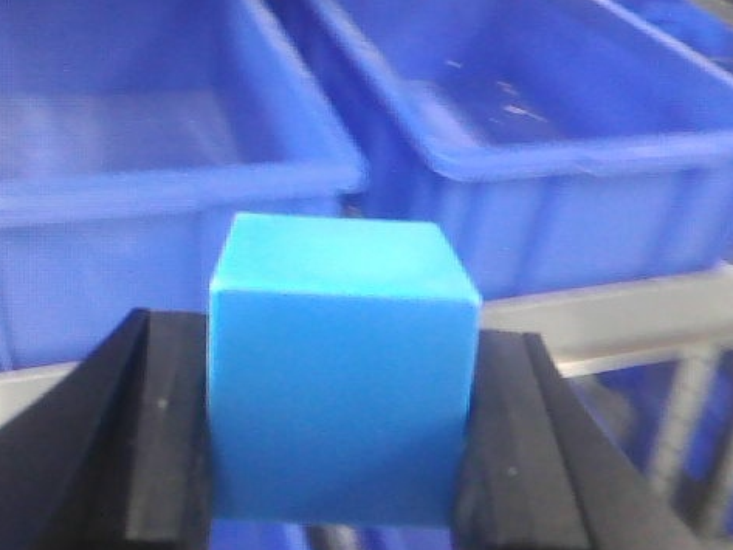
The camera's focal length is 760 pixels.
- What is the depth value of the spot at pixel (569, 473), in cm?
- 8.9 cm
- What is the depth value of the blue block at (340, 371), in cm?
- 10.0 cm
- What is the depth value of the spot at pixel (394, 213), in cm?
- 64.5 cm
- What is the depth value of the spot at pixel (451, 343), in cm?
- 9.9 cm
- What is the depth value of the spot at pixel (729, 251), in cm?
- 74.3 cm
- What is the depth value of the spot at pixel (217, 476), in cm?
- 10.7 cm
